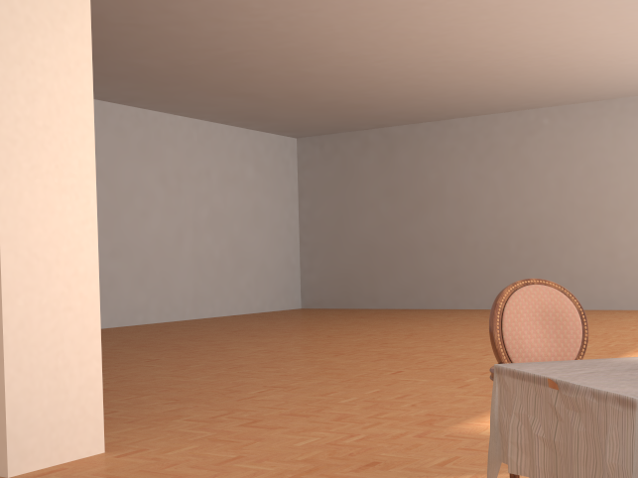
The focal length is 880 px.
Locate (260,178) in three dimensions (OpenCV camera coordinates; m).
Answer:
(-1.30, -1.34, 19.49)

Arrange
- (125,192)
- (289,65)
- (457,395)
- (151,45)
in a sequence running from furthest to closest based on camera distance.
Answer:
(125,192)
(289,65)
(151,45)
(457,395)

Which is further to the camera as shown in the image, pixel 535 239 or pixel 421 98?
pixel 535 239

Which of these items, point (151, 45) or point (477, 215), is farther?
point (477, 215)

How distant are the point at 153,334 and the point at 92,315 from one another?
8917 mm

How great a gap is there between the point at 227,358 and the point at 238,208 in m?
9.31

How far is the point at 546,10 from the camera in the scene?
10895mm

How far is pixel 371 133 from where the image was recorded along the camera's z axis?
19782 millimetres

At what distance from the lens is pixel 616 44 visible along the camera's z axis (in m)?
12.7

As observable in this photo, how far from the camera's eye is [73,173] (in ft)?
15.3

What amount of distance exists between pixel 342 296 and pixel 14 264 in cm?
1598

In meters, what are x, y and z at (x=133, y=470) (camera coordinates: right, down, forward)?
(-0.93, 1.16, 4.32)

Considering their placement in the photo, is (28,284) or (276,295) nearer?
(28,284)

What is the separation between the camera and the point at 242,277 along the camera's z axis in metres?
18.8

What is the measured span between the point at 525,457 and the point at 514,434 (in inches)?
2.9

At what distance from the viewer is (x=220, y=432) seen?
17.3ft

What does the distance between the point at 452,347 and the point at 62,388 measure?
21.3ft

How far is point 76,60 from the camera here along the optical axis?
4.73m

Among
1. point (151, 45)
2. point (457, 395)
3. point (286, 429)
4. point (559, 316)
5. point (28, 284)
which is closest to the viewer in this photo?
point (559, 316)

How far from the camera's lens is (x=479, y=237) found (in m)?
18.4

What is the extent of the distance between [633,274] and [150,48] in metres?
10.1

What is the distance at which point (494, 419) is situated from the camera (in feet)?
9.00

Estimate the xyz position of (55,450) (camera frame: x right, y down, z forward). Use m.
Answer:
(-1.37, 1.10, 4.46)
